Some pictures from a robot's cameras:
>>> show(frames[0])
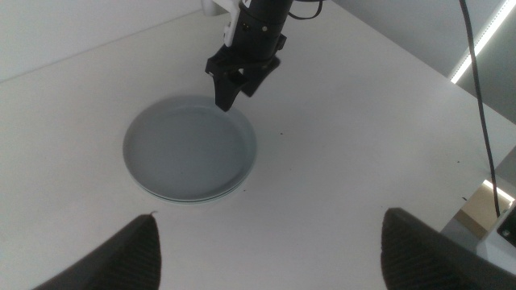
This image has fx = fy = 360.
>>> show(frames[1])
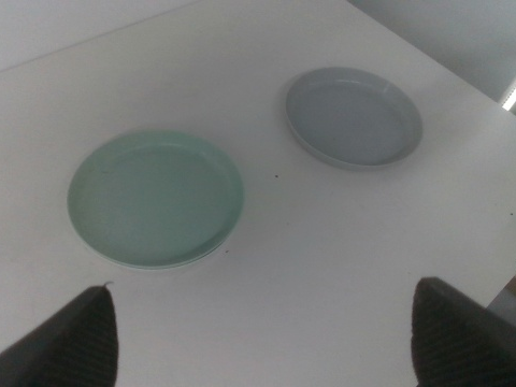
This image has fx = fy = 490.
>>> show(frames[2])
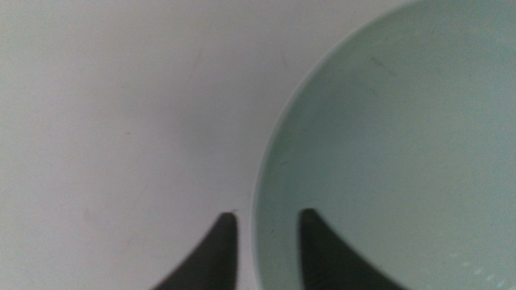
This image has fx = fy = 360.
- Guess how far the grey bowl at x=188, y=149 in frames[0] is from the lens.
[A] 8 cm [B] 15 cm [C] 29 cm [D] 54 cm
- D
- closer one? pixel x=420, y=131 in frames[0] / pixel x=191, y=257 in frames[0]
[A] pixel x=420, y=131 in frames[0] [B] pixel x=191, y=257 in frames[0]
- B
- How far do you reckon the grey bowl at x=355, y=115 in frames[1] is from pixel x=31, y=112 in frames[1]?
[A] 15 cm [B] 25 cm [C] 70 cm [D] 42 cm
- D
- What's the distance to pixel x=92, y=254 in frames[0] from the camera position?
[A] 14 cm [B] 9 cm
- B
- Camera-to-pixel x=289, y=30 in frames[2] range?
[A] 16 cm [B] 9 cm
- A
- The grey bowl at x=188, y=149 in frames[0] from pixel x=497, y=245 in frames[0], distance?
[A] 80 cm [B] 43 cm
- B
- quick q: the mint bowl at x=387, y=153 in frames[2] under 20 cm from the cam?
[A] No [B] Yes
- B
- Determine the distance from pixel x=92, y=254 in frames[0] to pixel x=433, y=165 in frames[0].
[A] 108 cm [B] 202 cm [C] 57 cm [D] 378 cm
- C
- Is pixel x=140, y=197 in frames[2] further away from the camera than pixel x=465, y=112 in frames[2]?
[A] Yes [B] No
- B
